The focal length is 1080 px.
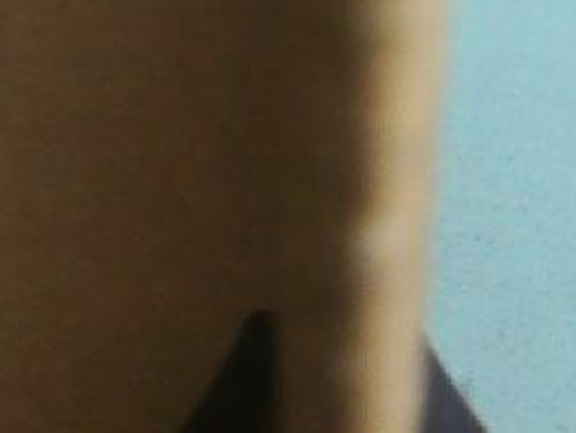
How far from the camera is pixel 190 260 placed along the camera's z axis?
0.622 ft

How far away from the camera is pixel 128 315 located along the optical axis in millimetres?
194

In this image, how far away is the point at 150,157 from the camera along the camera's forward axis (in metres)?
0.183

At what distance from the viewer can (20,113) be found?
0.593 ft

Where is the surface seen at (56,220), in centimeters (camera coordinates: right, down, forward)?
(-4.0, 0.1, 18.8)

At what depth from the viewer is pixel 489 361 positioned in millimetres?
417

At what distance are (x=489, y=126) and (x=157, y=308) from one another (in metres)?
0.274

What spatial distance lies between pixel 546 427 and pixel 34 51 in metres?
0.295

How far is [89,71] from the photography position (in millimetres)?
178

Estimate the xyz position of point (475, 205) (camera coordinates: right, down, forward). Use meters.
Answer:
(0.075, -0.004, 0.431)

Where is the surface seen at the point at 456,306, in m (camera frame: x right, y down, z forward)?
(0.064, 0.034, 0.420)

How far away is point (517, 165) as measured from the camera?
43.9cm

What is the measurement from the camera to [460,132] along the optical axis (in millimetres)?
437

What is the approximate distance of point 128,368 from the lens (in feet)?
0.649

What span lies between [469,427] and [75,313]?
0.112 meters

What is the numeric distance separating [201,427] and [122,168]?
0.095 m
